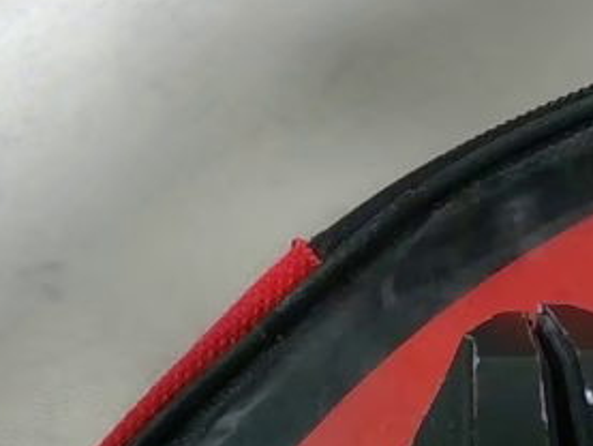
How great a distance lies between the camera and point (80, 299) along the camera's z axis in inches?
5.36

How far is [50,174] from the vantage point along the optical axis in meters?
0.151

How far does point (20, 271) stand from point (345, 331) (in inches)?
2.40

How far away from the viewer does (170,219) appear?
142 mm

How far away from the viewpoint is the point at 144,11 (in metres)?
0.169

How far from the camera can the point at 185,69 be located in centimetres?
16.0

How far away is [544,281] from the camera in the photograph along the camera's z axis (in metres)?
0.104

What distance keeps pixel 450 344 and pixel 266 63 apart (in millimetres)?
75

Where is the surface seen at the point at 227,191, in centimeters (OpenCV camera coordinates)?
(-1.1, -0.5, 14.3)

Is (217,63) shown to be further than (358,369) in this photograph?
Yes

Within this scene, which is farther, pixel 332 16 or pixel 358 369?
pixel 332 16

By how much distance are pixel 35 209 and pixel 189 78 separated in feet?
0.116

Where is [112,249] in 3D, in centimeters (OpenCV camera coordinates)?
(-2.9, 0.4, 14.0)

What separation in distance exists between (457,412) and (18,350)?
0.081 metres

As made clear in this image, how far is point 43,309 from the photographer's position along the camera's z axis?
0.448ft

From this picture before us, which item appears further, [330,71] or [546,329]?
[330,71]

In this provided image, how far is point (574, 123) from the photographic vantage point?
0.367ft

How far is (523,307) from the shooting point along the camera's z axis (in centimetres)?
10.3

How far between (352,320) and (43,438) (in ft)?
0.162

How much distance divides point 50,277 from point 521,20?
3.64 inches

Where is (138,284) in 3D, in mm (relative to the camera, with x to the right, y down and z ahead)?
(-24, 10, 136)
